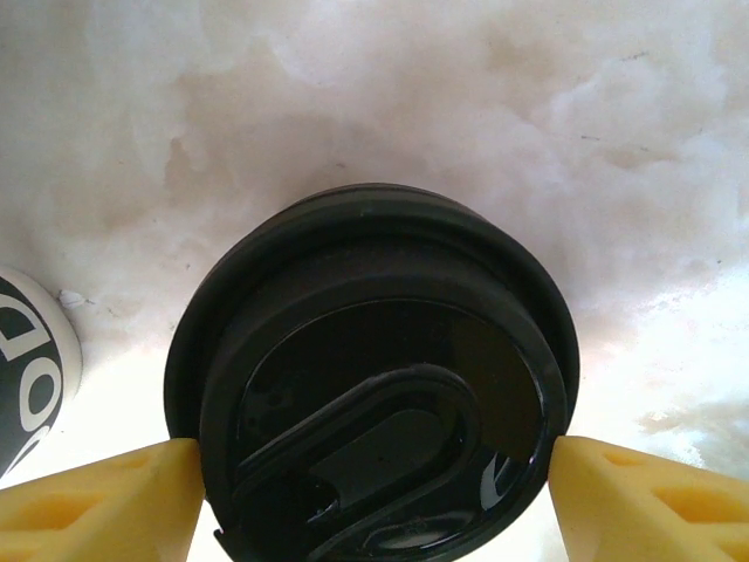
Please tell me if, in the camera image, the end effector must shift up or down to be aimed at the round black lid at (375, 351). Tell me briefly.
Answer:
Camera frame says up.
